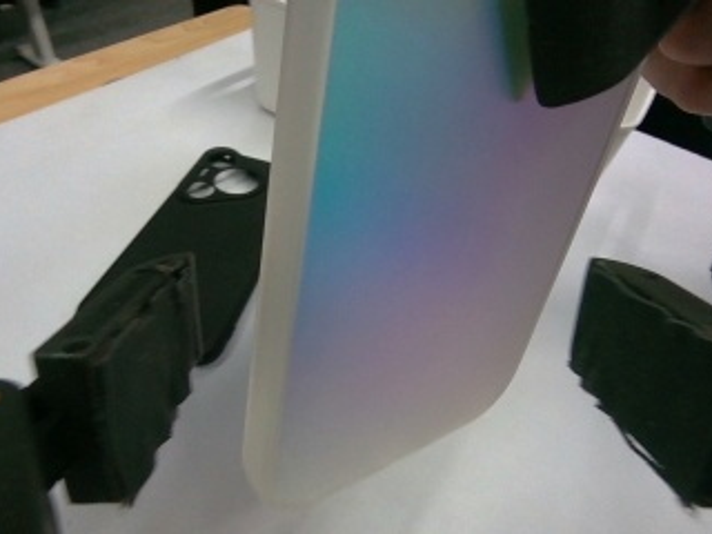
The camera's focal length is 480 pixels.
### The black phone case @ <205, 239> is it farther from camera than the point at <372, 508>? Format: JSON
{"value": true}

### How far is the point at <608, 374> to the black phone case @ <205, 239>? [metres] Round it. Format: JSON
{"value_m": 0.23}

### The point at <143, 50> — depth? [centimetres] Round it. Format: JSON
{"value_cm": 49}

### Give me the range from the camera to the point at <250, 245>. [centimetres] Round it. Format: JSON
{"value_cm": 28}

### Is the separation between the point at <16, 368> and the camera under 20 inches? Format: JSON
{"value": true}

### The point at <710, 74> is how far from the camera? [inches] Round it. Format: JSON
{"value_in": 5}

